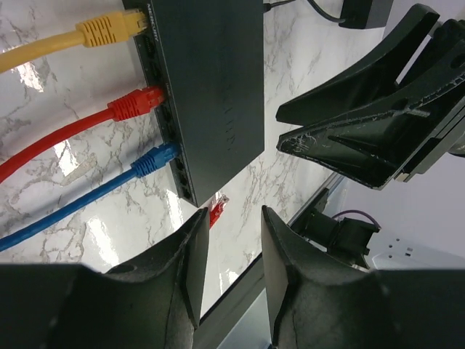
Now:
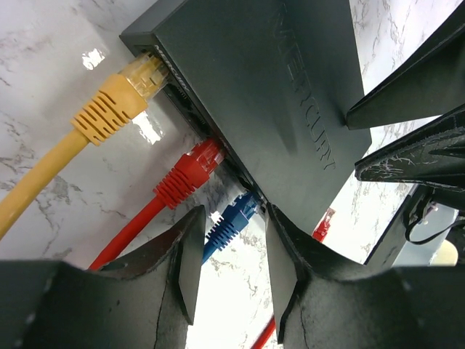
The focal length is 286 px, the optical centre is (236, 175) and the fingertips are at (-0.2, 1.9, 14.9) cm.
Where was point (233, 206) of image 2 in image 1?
[157, 148]
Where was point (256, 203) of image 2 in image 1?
[174, 152]
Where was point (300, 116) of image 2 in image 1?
[219, 99]
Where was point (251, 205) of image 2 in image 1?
[171, 152]
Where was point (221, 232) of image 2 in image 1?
[145, 162]
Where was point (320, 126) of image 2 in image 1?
[231, 114]
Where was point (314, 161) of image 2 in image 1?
[222, 139]
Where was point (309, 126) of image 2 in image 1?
[224, 109]
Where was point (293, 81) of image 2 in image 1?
[219, 72]
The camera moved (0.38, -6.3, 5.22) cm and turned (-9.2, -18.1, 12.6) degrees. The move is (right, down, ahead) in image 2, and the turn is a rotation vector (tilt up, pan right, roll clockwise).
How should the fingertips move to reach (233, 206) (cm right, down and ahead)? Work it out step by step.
Same point in image 1: (157, 148)
Lens distortion: small
With the camera's turn undone = (157, 148) rotated by (9.2, 18.1, -12.6) degrees = (239, 111)
Shift in y = 111 − 206 = -95 px
Pixels from centre = 111 − 175 = -64 px
Depth = (focal length × move down − pixels from centre × move ahead) ÷ shift = (286 × (-6.3) − (-64) × 5.22) ÷ (-95) = (-1801.8 − (-334.08)) ÷ (-95) = -1467.72 ÷ (-95) = 15.4 cm
Right of the camera = (x − centre x) × depth ÷ focal length = (233 − 236) × 15.4 ÷ 286 = -0.2 cm
Down from the camera = (y − centre y) × depth ÷ focal length = (206 − 175) × 15.4 ÷ 286 = 1.7 cm
From the fingertips = (right, down, depth) − fingertips = (-0.2, 1.7, 15.4) − (-0.2, 1.9, 14.9) = (0.0, -0.2, 0.5) cm
If I closed now, would that point be between the fingertips? maybe
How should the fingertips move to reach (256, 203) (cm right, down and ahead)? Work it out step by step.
Same point in image 1: (174, 152)
Lens distortion: small
With the camera's turn undone = (174, 152) rotated by (9.2, 18.1, -12.6) degrees = (256, 110)
Shift in y = 110 − 203 = -93 px
Pixels from centre = 110 − 175 = -65 px
Depth = (focal length × move down − pixels from centre × move ahead) ÷ shift = (286 × (-6.3) − (-65) × 5.22) ÷ (-93) = (-1801.8 − (-339.3)) ÷ (-93) = -1462.5 ÷ (-93) = 15.7 cm
Right of the camera = (x − centre x) × depth ÷ focal length = (256 − 236) × 15.7 ÷ 286 = 1.1 cm
Down from the camera = (y − centre y) × depth ÷ focal length = (203 − 175) × 15.7 ÷ 286 = 1.5 cm
From the fingertips = (right, down, depth) − fingertips = (1.1, 1.5, 15.7) − (-0.2, 1.9, 14.9) = (1.3, -0.4, 0.8) cm
If I closed now, would that point be between the fingertips? maybe
